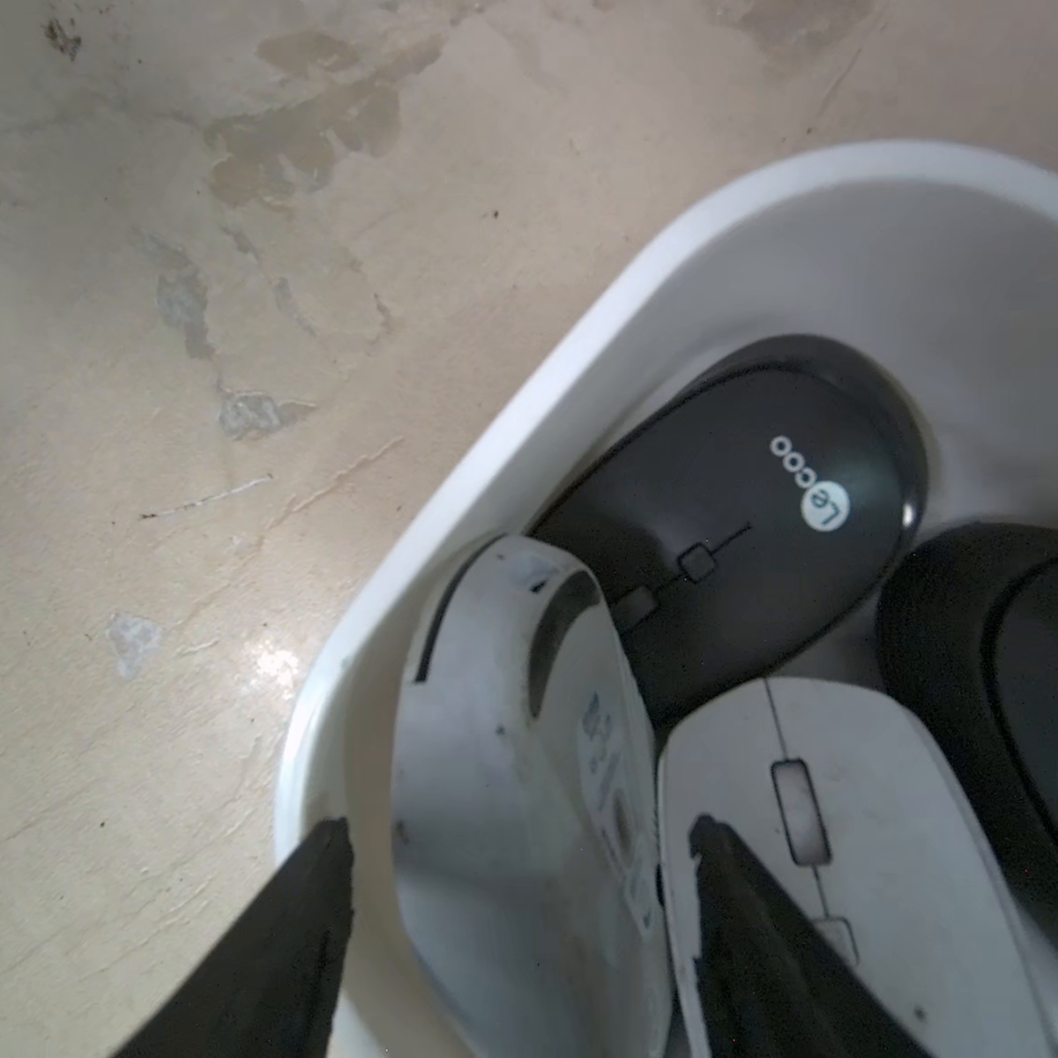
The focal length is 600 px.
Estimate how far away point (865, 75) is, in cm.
15.7
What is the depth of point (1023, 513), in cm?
14.3
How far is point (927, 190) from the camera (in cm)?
10.1
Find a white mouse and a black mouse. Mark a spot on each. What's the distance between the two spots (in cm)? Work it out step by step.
White mouse: pixel (804, 762), depth ≈ 11.9 cm
Black mouse: pixel (739, 519), depth ≈ 12.6 cm
Difference in the image plane ≈ 4.6 cm
Depth difference = 12.6 - 11.9 = 0.7 cm
Straight-line distance = sqrt(difference in the image plane^2 + depth difference^2) = sqrt(4.6^2 + 0.7^2) = 4.7 cm
